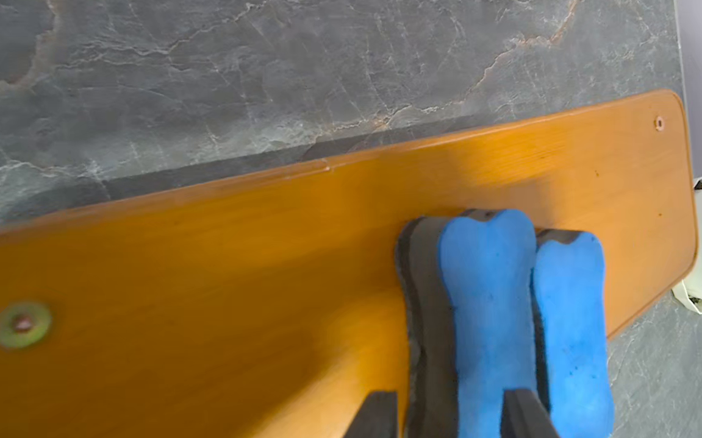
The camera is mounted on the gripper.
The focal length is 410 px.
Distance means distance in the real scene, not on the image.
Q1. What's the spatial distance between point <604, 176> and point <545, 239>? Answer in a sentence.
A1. In the real scene, point <604, 176> and point <545, 239> are separated by 6.3 cm, point to point.

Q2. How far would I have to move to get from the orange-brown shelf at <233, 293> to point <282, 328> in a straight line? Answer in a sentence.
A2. The distance separating the orange-brown shelf at <233, 293> and point <282, 328> is roughly 1.4 cm.

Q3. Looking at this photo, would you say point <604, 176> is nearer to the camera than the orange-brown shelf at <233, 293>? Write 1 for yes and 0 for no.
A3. 0

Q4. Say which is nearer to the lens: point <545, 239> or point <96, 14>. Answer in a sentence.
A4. Of the two, point <545, 239> and point <96, 14>, the one nearest the camera is point <545, 239>.

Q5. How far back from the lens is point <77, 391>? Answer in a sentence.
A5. Point <77, 391> lies at roughly 9.1 cm from the camera.

